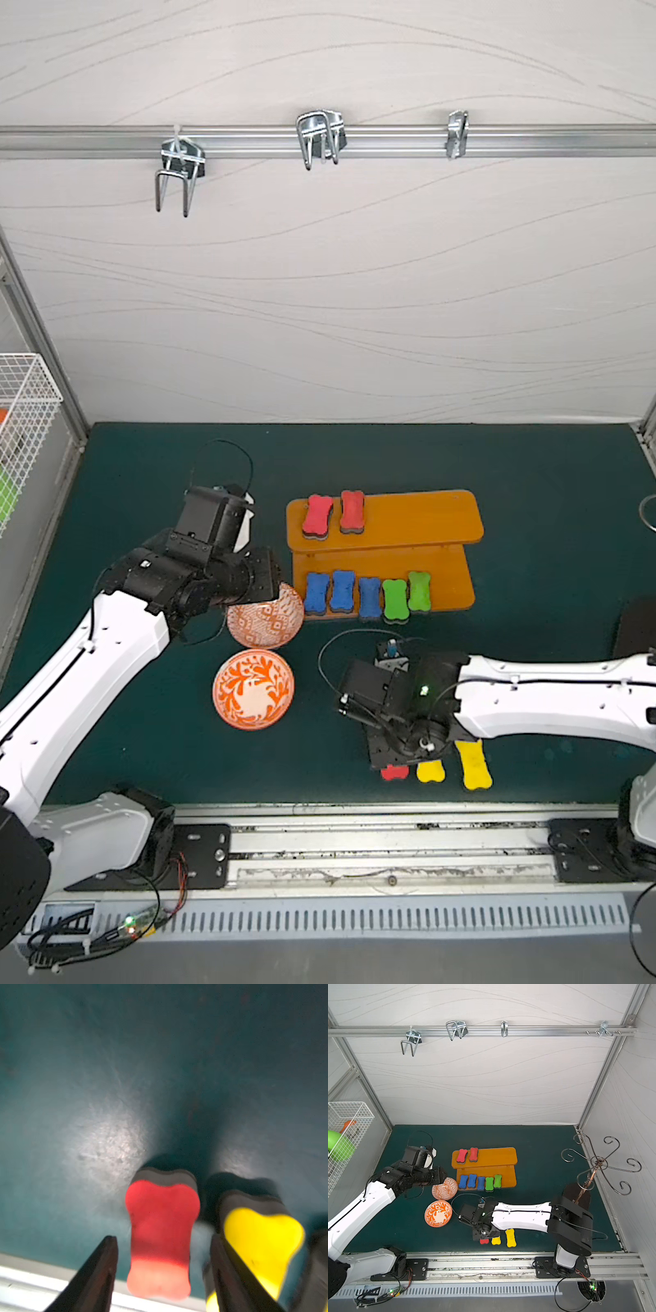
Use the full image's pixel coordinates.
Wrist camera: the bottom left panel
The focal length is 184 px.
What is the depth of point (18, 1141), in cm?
11.3
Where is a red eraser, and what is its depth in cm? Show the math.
Position in the image: (161, 1233)
Opposite edges: (156, 1297), (164, 1171)
Span in the image = √((164 - 156)² + (1297 - 1171)²) = 126 px
Physical span ≈ 6.8 cm
Depth = focal length · physical span / span in the image = 184 · 6.8 / 126 = 9.9 cm
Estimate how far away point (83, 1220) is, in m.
0.124
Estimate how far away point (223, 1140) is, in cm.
10.0
